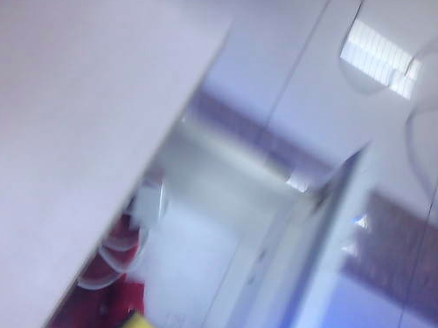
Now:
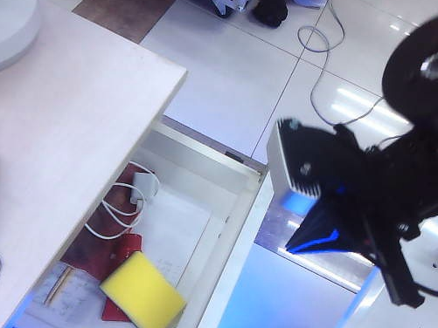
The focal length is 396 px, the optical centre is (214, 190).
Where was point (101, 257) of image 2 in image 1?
[87, 314]
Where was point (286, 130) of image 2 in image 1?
moved
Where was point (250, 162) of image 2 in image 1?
[265, 133]
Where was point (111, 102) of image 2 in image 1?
[105, 99]
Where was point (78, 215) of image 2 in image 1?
[46, 308]
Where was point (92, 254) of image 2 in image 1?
[73, 310]
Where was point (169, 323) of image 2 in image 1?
out of view
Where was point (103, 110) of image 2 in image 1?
[92, 113]
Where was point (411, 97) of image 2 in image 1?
moved
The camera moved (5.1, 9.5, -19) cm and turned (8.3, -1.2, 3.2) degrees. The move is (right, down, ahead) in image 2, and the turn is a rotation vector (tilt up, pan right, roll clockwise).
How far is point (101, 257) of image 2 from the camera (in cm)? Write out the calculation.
Same point in image 1: (87, 314)
Lens distortion: small
Without the rotation = (87, 314) rotated by (-8.3, 1.2, -3.2) degrees = (98, 387)
Shift in y = 387 - 257 = 130 px
Pixels from centre = 387 - 190 = 197 px
Depth = (focal length · move down - pixels from centre · move ahead) / shift = (396 · 9.5 - 197 · (-19)) / 130 = (3762 - (-3743)) / 130 = 7505 / 130 = 57.7 cm
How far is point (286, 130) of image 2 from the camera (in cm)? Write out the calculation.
Same point in image 1: it moved, so can't triangulate
Depth ≈ 27.9 cm
